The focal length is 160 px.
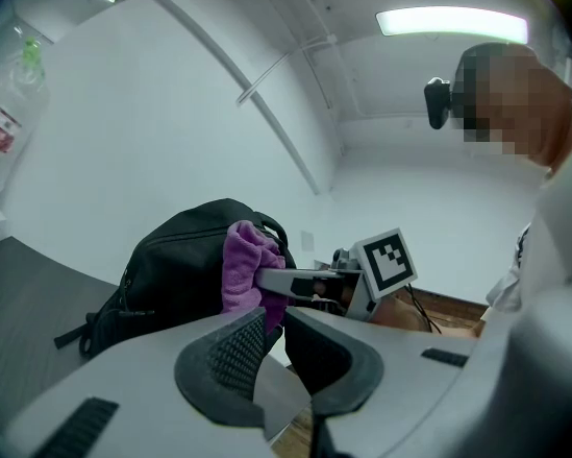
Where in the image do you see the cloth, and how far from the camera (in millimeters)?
[245,268], 183 millimeters

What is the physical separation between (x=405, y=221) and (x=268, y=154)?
1417mm

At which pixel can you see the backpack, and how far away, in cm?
[174, 272], 16.4 cm

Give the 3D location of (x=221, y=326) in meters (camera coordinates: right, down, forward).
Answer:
(-0.034, 0.052, 0.073)

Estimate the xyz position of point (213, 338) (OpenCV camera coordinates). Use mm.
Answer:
(-34, 52, 60)

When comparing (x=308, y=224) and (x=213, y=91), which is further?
(x=308, y=224)

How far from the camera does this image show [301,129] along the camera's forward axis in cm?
132.6

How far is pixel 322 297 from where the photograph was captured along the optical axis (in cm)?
17.7

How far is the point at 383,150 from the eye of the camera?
183.2cm

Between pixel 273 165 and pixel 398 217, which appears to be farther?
pixel 398 217

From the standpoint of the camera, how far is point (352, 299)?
0.155 m

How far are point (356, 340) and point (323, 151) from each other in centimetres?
192.9

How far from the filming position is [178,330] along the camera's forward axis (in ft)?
0.209

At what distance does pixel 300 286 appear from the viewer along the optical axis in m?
0.176

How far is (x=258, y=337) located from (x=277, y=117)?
53.27 inches

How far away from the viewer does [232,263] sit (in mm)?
178

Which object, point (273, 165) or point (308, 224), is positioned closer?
point (273, 165)

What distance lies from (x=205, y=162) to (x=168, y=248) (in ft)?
2.567

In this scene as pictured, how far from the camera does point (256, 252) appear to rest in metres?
0.188
